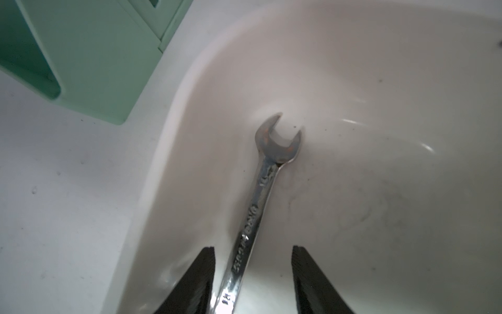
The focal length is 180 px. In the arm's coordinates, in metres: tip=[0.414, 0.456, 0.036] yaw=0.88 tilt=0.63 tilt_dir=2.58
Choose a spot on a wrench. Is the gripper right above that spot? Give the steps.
Wrench: pixel (276, 155)
Where the gripper would land: (253, 247)
Offset right in the image: about 0.015 m
Offset up in the image: about 0.054 m
Image right, in the arm's axes = (cos(yaw), sin(yaw)) = (cos(0.88), sin(0.88)) = (0.637, 0.771)
Image up, in the arm's axes = (-sin(yaw), cos(yaw)) = (-0.771, 0.637)
Move = offset right * image right + offset up * image up = 0.015 * (0.637, 0.771) + 0.054 * (-0.771, 0.637) = (-0.032, 0.046) m
Target = tip + move = (0.414, 0.456) + (-0.032, 0.046) = (0.382, 0.502) m
Length of the move = sqrt((-0.032)^2 + 0.046^2) = 0.056 m
Lined up (within 0.02 m)? 0.056 >= 0.02, so no
